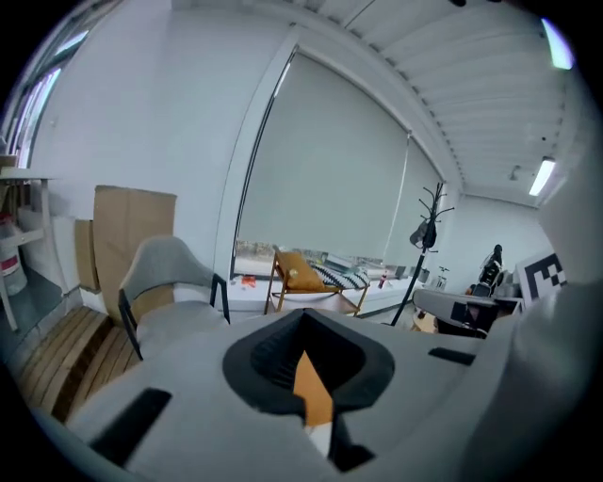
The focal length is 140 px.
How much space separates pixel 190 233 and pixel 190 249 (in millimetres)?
98

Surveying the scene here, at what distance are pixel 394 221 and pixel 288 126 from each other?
1632 mm

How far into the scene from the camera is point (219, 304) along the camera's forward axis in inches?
31.46

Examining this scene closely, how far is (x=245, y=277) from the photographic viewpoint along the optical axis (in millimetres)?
1150

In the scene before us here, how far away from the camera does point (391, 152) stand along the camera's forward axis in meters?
1.36

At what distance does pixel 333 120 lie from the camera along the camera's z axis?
1010 mm

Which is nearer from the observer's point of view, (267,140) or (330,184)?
(267,140)

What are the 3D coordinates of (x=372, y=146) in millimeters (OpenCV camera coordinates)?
(754, -1003, 1238)

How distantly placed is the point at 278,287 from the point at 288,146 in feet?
3.80

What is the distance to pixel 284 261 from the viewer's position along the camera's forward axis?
0.73 metres

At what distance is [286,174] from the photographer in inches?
39.67

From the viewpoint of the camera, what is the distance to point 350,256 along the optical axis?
1473mm

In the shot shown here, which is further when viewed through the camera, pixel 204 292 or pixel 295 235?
pixel 295 235

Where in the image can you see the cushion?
(300,272)

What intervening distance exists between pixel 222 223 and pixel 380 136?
5.820ft

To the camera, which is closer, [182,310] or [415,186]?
[182,310]

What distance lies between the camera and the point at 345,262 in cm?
84.4

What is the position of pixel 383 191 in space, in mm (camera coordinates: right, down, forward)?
(953, -575, 1448)
